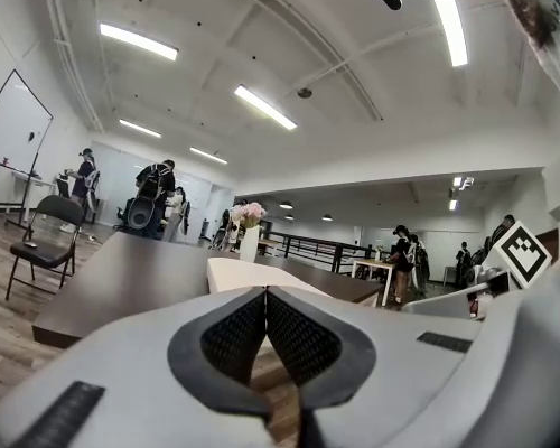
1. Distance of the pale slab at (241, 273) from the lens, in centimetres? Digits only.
41.4
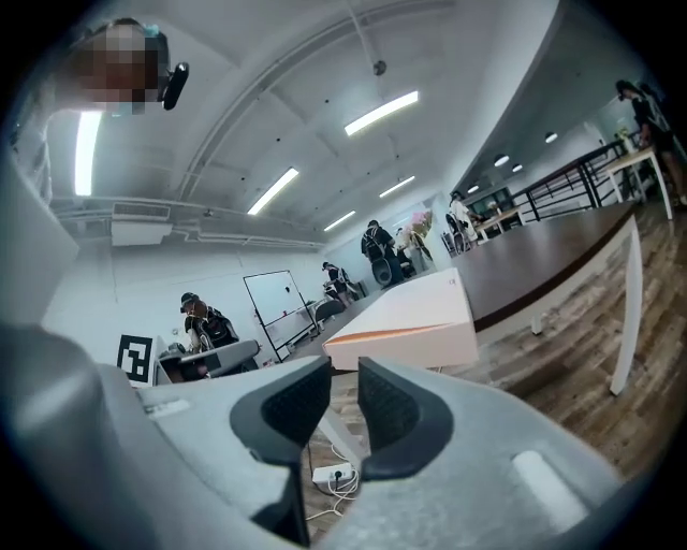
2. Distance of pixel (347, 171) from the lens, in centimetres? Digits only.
429.1
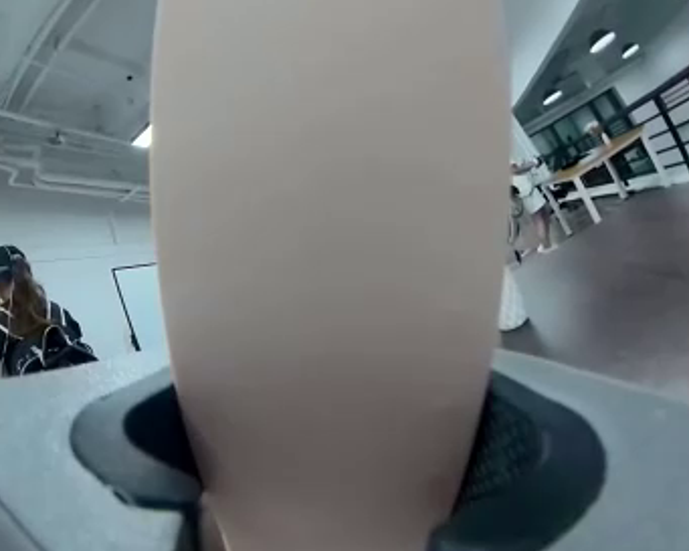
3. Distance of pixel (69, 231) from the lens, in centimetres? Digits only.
279.2
